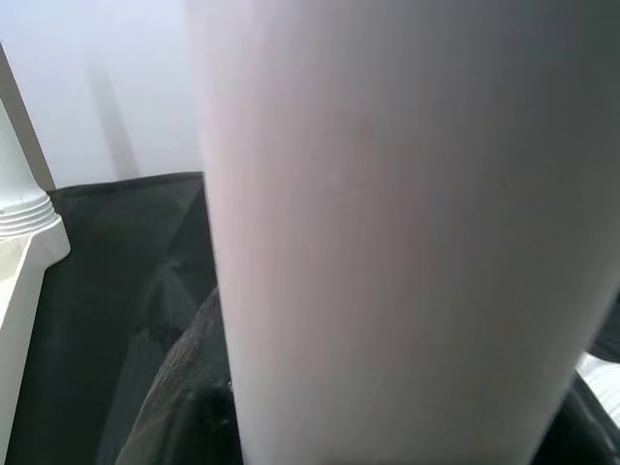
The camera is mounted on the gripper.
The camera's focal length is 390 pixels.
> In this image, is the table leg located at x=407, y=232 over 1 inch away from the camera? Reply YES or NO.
YES
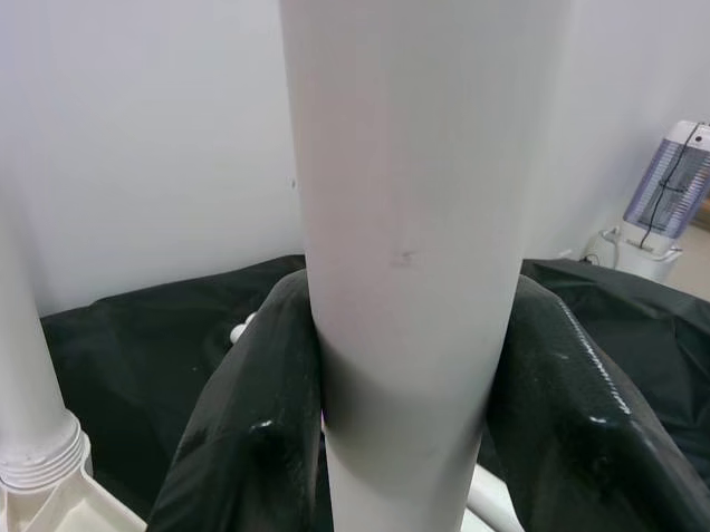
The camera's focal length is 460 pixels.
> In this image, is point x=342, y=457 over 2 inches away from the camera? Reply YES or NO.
YES
